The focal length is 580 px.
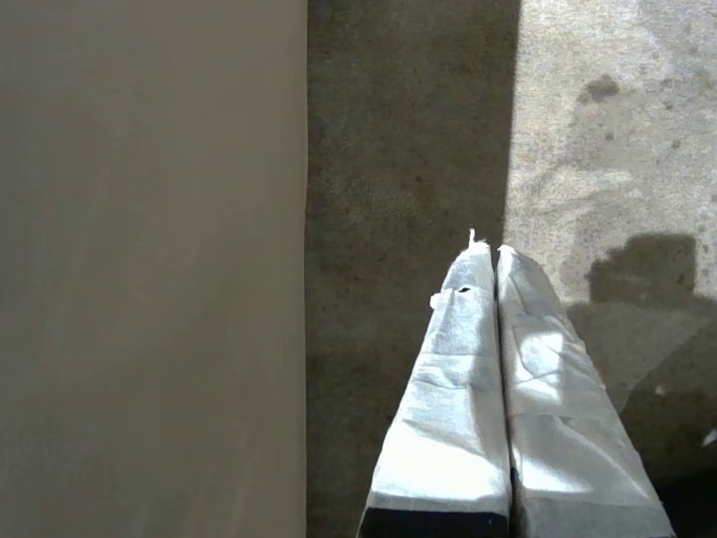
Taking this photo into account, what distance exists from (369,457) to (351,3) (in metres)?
0.394

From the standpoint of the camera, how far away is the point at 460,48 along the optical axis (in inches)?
18.05

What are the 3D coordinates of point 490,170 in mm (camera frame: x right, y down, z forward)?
(109, -81, 471)

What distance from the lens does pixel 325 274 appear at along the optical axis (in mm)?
514

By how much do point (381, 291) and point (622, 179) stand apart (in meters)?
0.222

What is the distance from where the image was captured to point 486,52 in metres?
0.455

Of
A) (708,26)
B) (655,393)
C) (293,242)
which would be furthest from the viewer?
(655,393)

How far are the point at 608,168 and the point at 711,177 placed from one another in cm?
8.3

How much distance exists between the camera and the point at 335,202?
501 millimetres

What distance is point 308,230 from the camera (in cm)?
51.0

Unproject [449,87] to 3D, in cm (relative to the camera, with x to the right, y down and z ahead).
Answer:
(7.4, -14.5, 46.6)

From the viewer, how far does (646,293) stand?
1.526 ft

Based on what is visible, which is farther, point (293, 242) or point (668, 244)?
point (668, 244)

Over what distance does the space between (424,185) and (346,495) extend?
30.4 cm

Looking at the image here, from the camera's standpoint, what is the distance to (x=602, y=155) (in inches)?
17.80

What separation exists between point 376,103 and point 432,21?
0.248ft

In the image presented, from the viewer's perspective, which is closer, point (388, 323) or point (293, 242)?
point (293, 242)

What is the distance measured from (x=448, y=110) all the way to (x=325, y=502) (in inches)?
15.02

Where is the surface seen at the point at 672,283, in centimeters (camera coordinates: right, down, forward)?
(26.6, 1.2, 45.9)

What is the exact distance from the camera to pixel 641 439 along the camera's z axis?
492 mm

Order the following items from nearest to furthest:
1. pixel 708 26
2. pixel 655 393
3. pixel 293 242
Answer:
pixel 293 242, pixel 708 26, pixel 655 393

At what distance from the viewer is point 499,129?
0.464m
